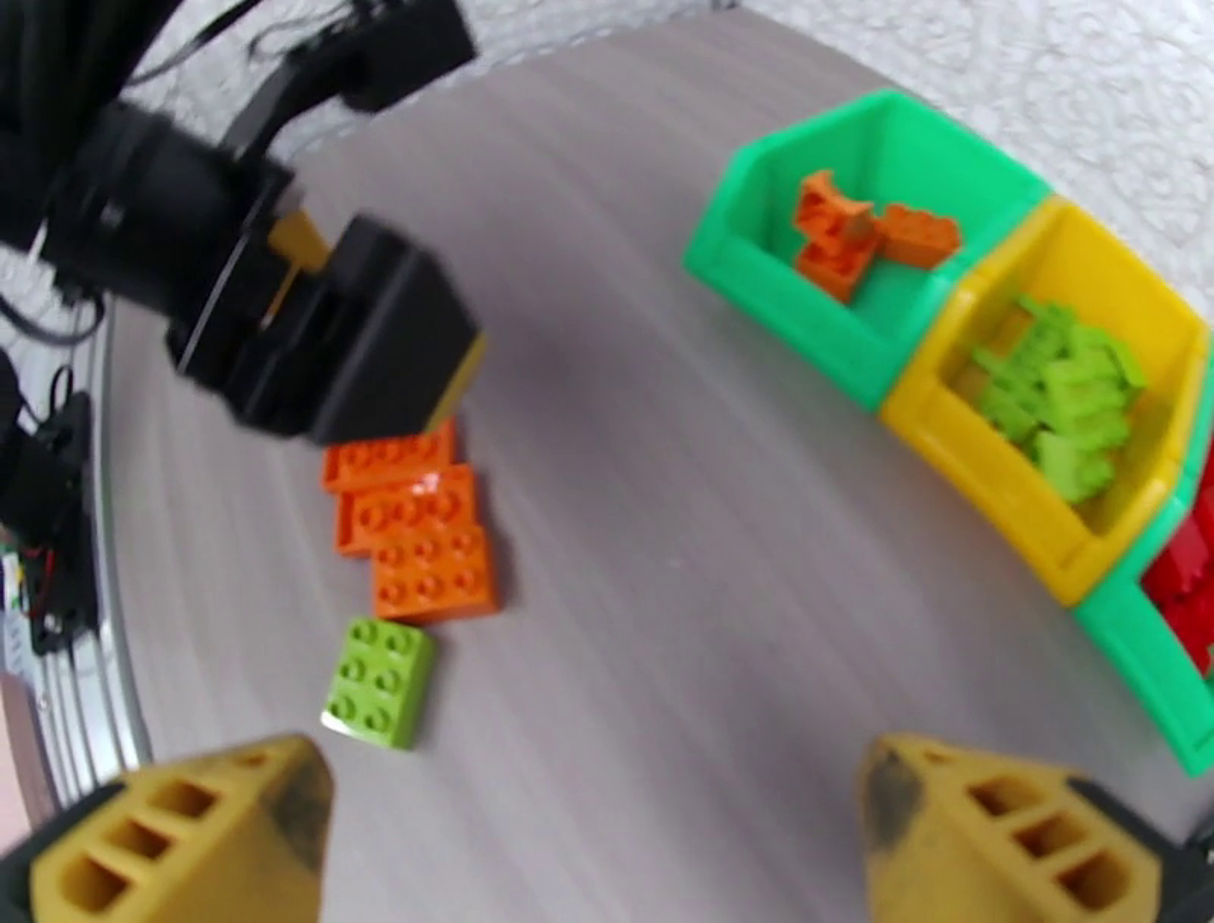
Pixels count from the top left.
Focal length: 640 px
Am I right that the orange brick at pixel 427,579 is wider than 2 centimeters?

yes

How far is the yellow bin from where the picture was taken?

~26.2 centimeters

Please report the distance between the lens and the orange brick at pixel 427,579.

~23.8 centimeters

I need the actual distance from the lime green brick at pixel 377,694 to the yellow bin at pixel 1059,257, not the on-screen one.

~39.8 centimeters

